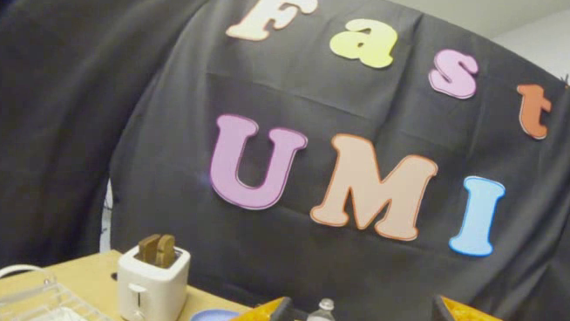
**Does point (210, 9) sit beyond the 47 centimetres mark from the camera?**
Yes.

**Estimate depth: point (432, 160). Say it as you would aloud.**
Eighty-six centimetres.

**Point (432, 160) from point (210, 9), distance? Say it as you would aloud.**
One hundred twenty-two centimetres.

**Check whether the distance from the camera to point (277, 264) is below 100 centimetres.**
Yes.

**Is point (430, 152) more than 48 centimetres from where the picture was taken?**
Yes.

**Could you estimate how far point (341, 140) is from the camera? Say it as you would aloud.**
Ninety-one centimetres.

